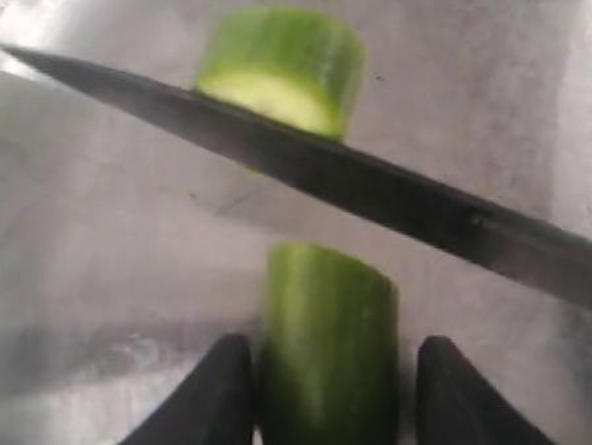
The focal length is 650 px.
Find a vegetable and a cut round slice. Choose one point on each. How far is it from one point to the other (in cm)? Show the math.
Vegetable: pixel (329, 354), depth ≈ 10.4 cm
Cut round slice: pixel (288, 64), depth ≈ 11.6 cm
Offset in the image plane ≈ 4.9 cm
Depth offset = 11.6 - 10.4 = 1.2 cm
Straight-line distance = √(offset in the image plane² + depth offset²) = √(4.9² + 1.2²) = 5.0 cm
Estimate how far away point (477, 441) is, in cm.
8.2
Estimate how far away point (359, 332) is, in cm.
10.7
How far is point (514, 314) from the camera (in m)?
0.14
